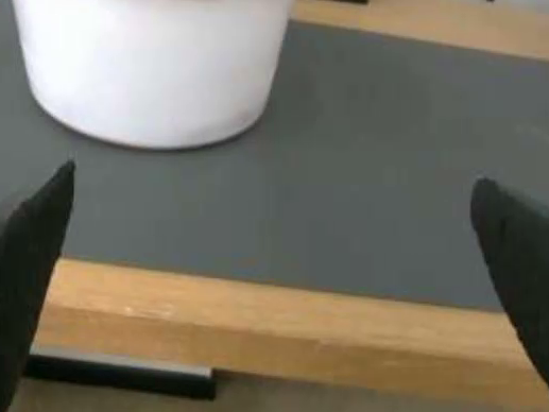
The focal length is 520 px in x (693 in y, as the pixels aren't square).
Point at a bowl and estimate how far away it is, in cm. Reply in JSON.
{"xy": [151, 24], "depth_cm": 31.4}
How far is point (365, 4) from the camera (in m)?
0.720
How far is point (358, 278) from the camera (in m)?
0.293
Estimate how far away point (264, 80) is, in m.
0.386
